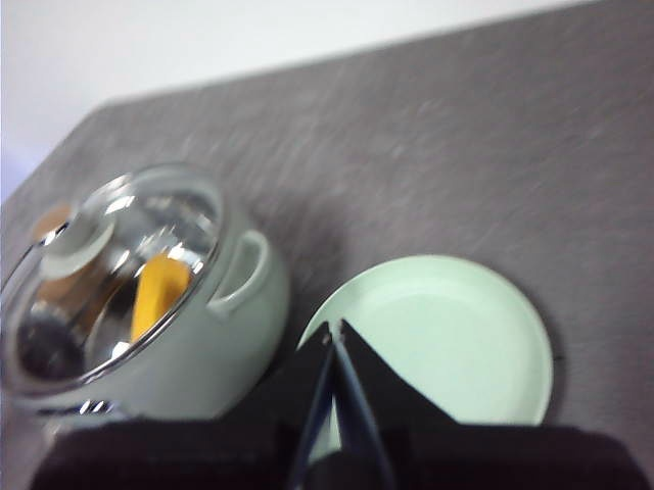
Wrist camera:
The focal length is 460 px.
Coming at the steamer at (194, 347) from the side nearest the gripper: is that from the left or right in the image?
Answer: right
Is less or more of the plate at (439, 347) found on the photo's right half than on its left half?
Answer: more
Is the steamer at (194, 347) lost if only the left half of the frame is kept?
Answer: no
